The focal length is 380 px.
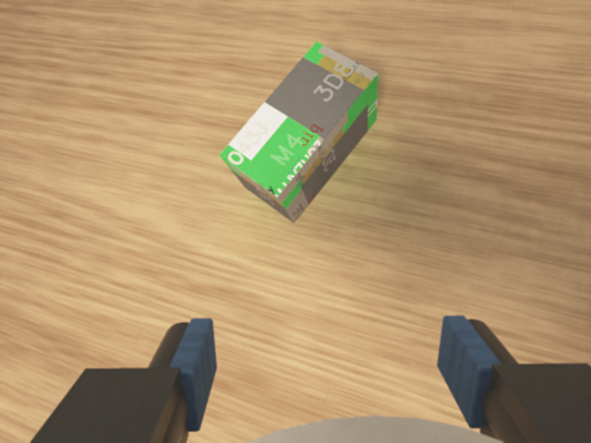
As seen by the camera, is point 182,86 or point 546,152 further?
point 182,86

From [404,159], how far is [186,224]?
0.647 feet

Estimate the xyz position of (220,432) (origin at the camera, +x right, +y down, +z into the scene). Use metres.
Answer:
(-0.056, 0.157, 0.286)

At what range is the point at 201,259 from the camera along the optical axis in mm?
330

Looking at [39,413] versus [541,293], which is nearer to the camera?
[541,293]

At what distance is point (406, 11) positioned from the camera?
1.210 ft

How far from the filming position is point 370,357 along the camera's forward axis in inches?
11.13

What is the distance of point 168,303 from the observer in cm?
32.4

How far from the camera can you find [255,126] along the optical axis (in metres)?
0.284

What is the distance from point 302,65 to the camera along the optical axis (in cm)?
29.3

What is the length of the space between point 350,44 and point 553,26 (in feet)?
0.577

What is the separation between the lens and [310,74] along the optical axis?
289 mm

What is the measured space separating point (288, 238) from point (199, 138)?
136 millimetres

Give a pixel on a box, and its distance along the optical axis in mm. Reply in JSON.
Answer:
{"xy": [305, 130], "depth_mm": 276}

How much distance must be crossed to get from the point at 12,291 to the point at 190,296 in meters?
0.177

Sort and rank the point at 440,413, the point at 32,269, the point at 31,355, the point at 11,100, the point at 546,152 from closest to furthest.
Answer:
the point at 440,413 → the point at 546,152 → the point at 31,355 → the point at 32,269 → the point at 11,100

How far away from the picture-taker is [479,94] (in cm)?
32.9

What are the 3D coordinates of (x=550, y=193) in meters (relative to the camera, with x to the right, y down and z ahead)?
(0.195, -0.022, 0.294)
